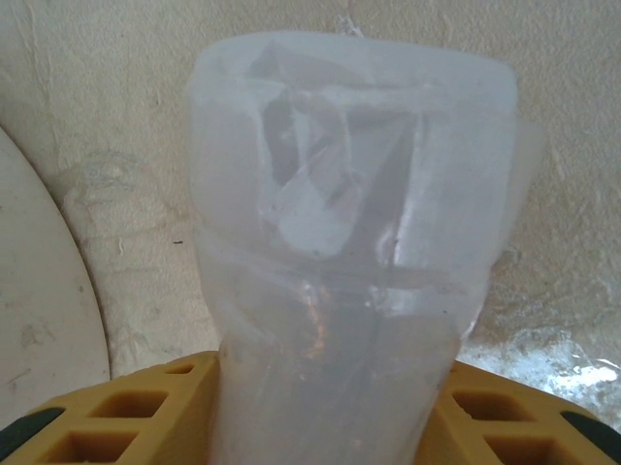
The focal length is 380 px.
[request] Which is the more faraway one, the spot at pixel (360, 50) or the spot at pixel (16, 104)?
[reply] The spot at pixel (16, 104)
[request] Depth check: is the spot at pixel (154, 166) in front of the spot at pixel (351, 119) from the camera's point of view? Reply YES or NO.
[reply] NO
[request] between the spot at pixel (529, 39) and the spot at pixel (114, 240) which is further from camera
[reply] The spot at pixel (114, 240)
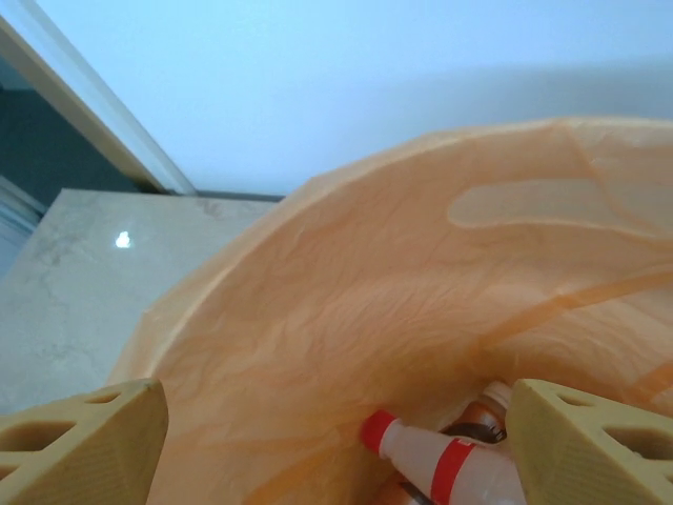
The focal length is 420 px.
[request] Which is the more faraway one, the spot at pixel (190, 266) or the spot at pixel (167, 77)?
[reply] The spot at pixel (190, 266)
[request] Depth check: is the spot at pixel (315, 214) in front of the spot at pixel (17, 423) from the camera's point of view? Reply YES or NO.
[reply] NO
[request] between the spot at pixel (73, 330) and the spot at pixel (346, 189) which is further from camera
[reply] The spot at pixel (73, 330)
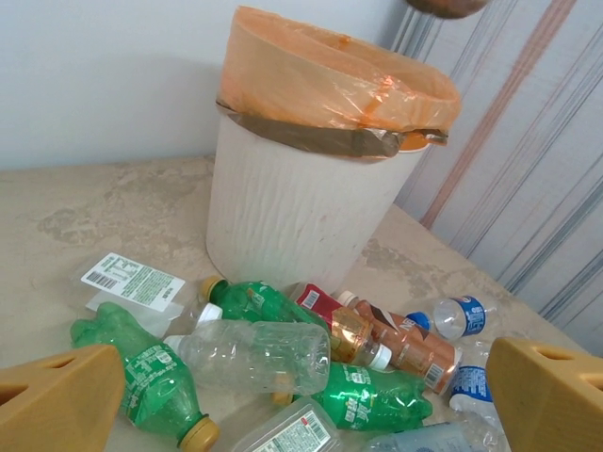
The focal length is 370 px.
[request] Which is the more faraway one, the spot at pixel (55, 219) or the spot at pixel (71, 432)?
[reply] The spot at pixel (55, 219)
[request] Depth check: is the spot at pixel (286, 330) in front of the spot at pixel (143, 194) from the camera's point of view? Reply YES or NO.
[reply] YES
[request] between the spot at pixel (101, 366) and the spot at pixel (469, 196) which is further from camera
[reply] The spot at pixel (469, 196)
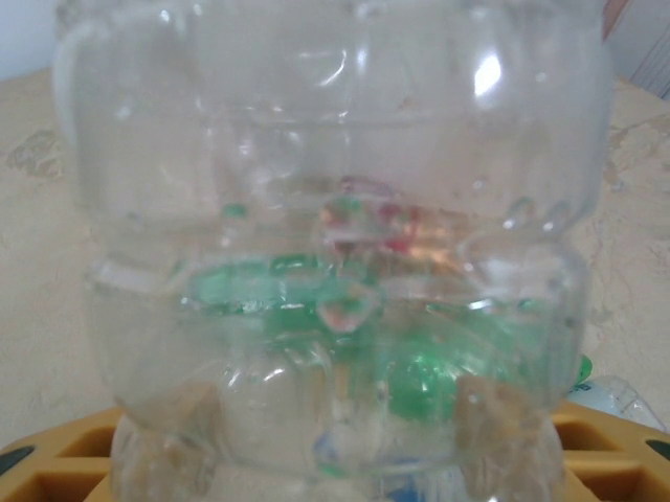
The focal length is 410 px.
[request] Which is the more faraway one, the spot at pixel (647, 320) or the spot at pixel (619, 107)?
[reply] The spot at pixel (619, 107)
[request] Depth check: is the spot at pixel (663, 284) in front of the spot at pixel (43, 63) from the camera's point of view? Reply YES or NO.
[reply] YES
